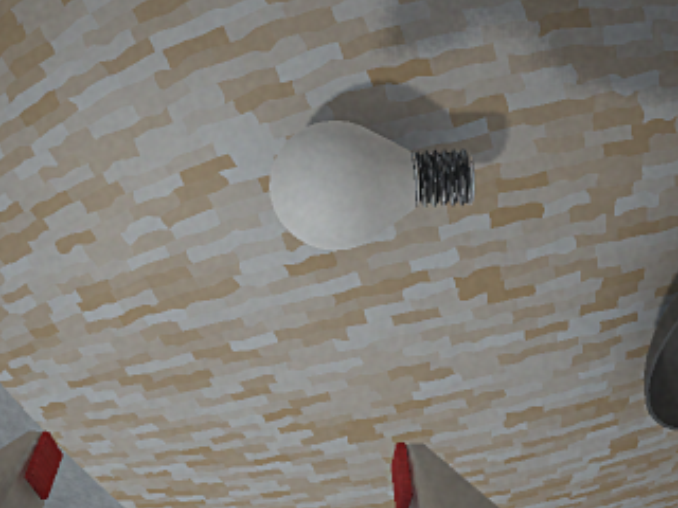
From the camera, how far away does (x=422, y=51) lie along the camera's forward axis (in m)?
0.21

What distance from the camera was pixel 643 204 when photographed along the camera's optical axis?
24.4 centimetres

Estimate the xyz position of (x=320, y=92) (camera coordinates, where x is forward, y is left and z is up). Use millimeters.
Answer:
(222, 8, 76)

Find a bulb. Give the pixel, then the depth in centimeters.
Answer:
(359, 183), 18.9 centimeters

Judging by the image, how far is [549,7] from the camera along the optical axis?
195 millimetres

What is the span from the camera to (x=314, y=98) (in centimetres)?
22.3

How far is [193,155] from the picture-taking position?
0.24m

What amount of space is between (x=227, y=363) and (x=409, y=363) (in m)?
0.12

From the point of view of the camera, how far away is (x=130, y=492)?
1.333 ft

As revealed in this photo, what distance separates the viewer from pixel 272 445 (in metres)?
0.36

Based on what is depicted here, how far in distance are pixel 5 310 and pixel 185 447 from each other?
181mm

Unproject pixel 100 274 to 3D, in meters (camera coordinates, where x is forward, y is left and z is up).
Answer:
(0.274, 0.145, -0.009)

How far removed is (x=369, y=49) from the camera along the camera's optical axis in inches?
8.30
